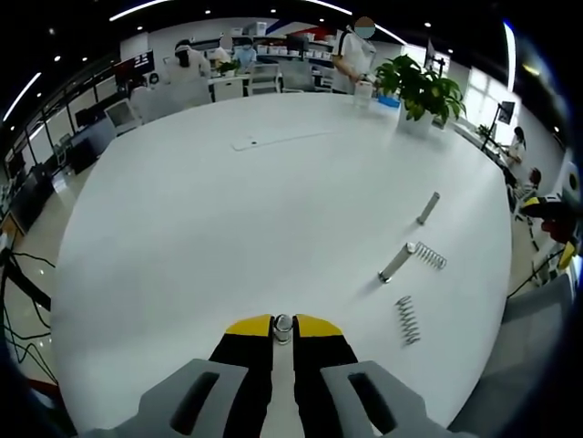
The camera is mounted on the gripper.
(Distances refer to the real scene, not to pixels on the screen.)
The estimated distance from the point at [390, 324] to the point at [142, 257] is 0.298 m.
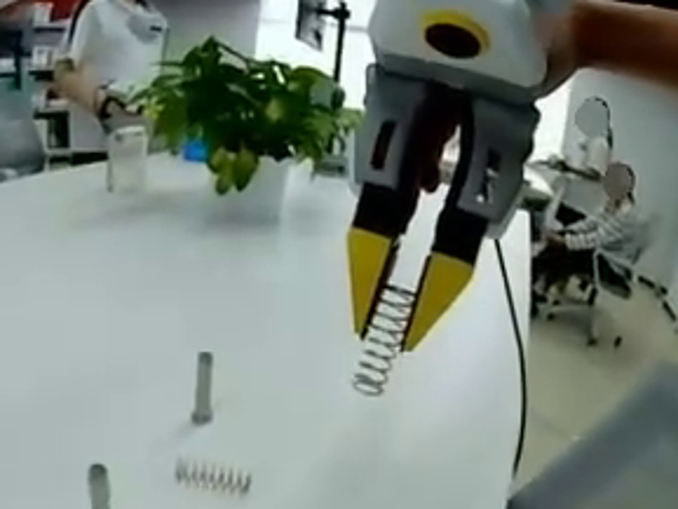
The estimated distance from the point at [479, 186] to the point at [538, 310] is 3.355 m.
